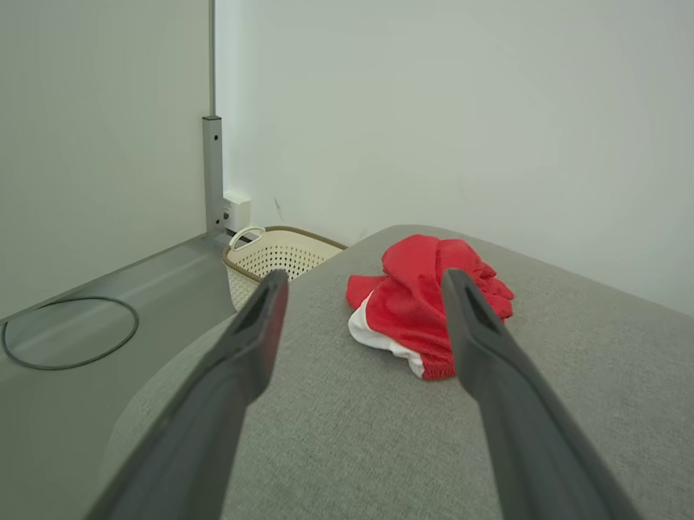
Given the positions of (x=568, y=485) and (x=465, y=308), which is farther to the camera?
(x=465, y=308)

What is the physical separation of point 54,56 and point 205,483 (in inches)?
28.82

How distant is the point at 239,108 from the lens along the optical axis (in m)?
0.885

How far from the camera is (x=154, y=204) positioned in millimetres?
800

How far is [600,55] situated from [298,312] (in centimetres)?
55.3

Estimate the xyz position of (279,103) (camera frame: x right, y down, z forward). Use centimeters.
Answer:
(-14.6, -33.9, 82.5)

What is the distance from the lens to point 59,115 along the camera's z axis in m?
0.597

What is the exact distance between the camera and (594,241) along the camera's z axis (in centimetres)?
59.7

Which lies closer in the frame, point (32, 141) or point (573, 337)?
point (573, 337)

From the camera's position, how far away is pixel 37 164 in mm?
596

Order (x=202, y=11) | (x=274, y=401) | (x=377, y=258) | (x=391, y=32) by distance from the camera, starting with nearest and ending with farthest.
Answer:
(x=274, y=401) < (x=377, y=258) < (x=391, y=32) < (x=202, y=11)

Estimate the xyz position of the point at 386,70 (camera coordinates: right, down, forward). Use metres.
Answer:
(0.071, -0.345, 0.685)

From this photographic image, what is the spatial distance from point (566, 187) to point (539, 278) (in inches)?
9.28

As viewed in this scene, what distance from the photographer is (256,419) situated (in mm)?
267

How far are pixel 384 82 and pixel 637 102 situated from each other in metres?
0.401

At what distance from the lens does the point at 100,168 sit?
2.235 feet

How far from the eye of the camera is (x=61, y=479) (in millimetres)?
513

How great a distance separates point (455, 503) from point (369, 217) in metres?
0.619

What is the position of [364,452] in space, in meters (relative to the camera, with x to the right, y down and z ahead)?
(0.011, 0.121, 0.248)

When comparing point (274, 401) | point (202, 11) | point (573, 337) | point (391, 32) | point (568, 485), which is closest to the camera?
point (568, 485)

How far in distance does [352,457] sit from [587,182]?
1.809 feet

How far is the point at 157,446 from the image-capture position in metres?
0.061

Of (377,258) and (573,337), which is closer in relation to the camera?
(573,337)
